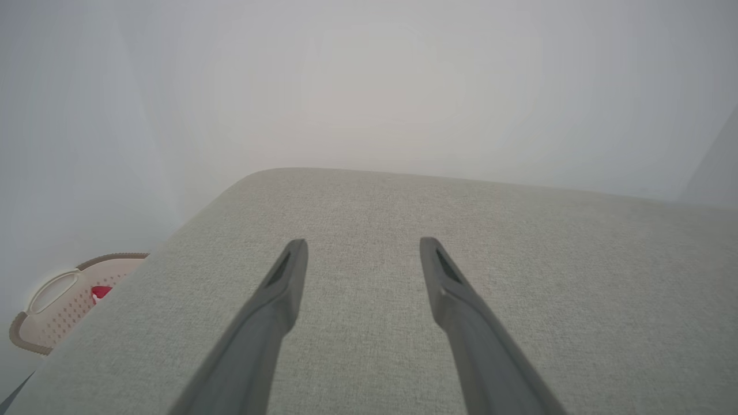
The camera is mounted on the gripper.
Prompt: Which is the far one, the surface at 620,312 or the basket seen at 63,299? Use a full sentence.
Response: Between the surface at 620,312 and the basket seen at 63,299, the object deeper in the scene is the basket seen at 63,299.

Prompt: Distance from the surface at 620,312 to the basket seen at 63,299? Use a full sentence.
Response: The basket seen at 63,299 and the surface at 620,312 sit about 94 cm from each other.

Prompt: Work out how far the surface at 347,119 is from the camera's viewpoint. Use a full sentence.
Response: In this image, the depth of the surface at 347,119 is roughly 67 cm.

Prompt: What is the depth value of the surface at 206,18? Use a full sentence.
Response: The distance between the lens and the surface at 206,18 is 59 cm.

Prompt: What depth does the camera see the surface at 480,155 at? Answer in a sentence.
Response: The distance between the camera and the surface at 480,155 comes out to 67 cm.

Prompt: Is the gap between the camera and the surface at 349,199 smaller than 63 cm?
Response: Yep

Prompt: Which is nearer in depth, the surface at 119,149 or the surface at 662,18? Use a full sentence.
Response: Comparing the surface at 119,149 and the surface at 662,18, the smaller distance from the camera belongs to the surface at 662,18.

